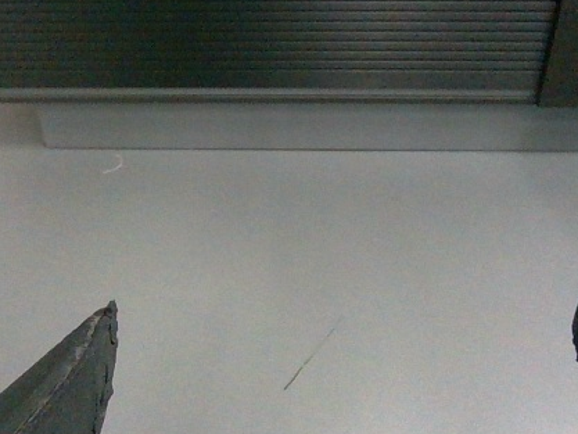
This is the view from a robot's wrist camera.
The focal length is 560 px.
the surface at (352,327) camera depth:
0.909 m
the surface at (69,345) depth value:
0.090 m
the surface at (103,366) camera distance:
0.095 m
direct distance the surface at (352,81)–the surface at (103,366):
1.232 m
